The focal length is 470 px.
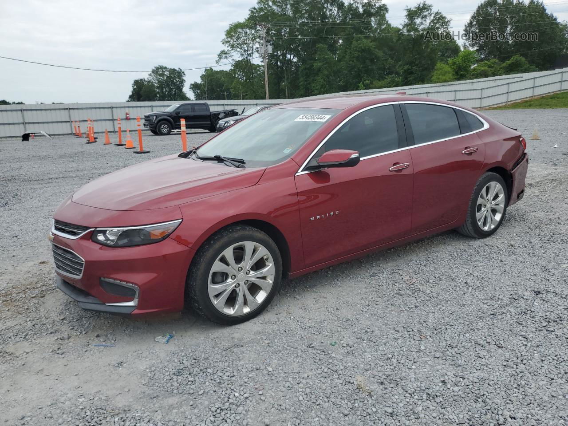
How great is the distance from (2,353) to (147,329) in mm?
952

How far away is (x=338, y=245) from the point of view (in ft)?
13.1

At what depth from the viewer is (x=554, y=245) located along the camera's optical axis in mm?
4965

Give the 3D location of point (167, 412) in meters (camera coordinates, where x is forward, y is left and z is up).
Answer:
(2.56, 0.64, -1.09)

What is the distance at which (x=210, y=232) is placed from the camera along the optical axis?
3.27 meters

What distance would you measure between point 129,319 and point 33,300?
38.5 inches

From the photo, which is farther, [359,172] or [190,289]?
[359,172]

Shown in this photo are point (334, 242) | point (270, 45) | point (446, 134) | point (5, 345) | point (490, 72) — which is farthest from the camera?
point (270, 45)

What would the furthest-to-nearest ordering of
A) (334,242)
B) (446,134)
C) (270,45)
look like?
(270,45) → (446,134) → (334,242)

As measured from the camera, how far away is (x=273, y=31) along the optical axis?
70938 mm

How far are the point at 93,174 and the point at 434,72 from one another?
5593 centimetres

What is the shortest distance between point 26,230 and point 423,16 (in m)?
74.1

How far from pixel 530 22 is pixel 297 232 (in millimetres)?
91508

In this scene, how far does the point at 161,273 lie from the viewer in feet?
10.3

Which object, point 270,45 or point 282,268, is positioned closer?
point 282,268

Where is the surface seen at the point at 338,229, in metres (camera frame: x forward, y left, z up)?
(3.96, -0.46, -0.14)

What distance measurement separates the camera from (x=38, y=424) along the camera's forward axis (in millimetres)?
2482

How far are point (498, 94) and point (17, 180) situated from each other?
102ft

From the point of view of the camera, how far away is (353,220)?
13.3 feet

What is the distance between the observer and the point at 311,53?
70250mm

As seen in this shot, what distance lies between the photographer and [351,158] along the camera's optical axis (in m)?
3.70

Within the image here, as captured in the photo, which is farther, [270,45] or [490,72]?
[270,45]

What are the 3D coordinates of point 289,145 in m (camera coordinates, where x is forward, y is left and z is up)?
(4.00, -0.04, 0.58)
